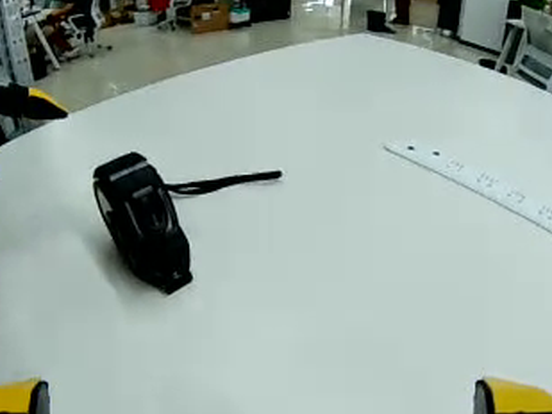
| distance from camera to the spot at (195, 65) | 307.4 cm |
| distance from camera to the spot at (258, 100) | 57.5 cm |
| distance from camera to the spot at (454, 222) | 33.9 cm |
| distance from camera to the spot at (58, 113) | 30.4 cm |
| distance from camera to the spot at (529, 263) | 29.1 cm |
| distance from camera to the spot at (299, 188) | 38.4 cm |
